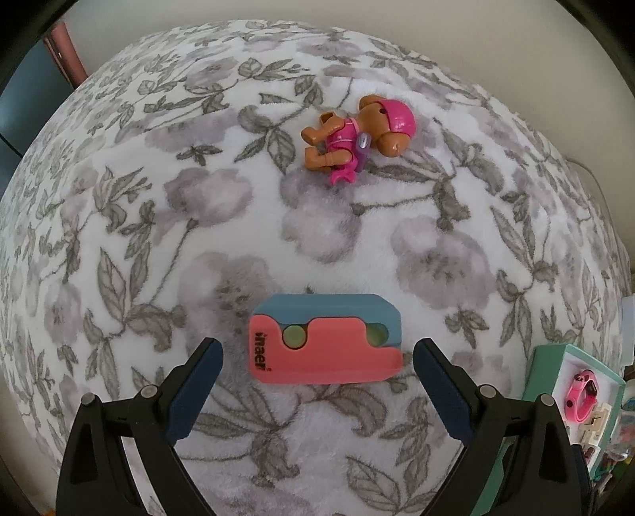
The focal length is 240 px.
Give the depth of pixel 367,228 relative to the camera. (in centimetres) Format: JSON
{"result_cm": 13.9}
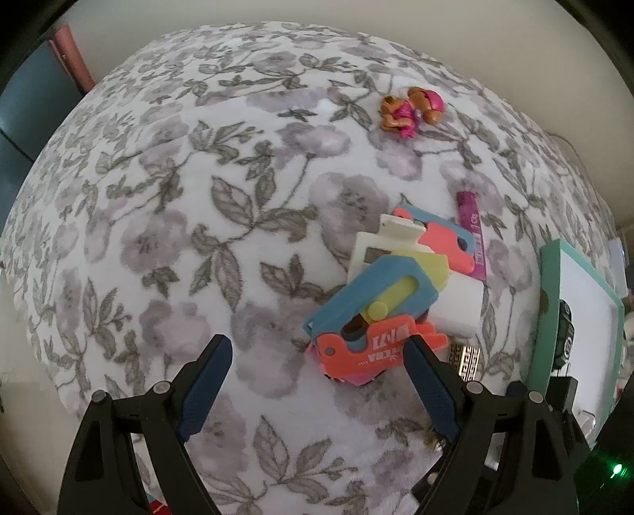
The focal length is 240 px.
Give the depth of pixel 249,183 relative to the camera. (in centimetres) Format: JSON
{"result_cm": 18.4}
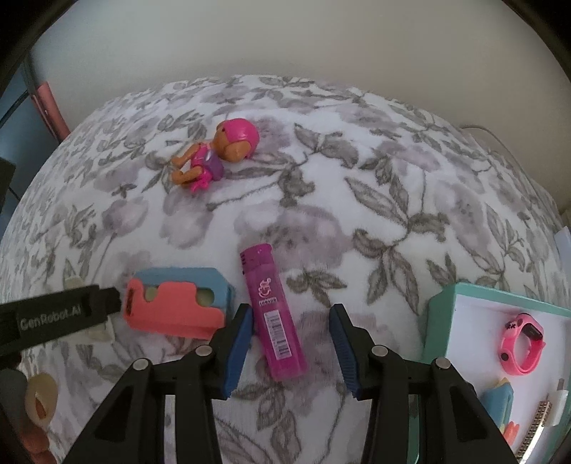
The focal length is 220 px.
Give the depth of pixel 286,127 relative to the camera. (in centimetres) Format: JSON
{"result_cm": 20.1}
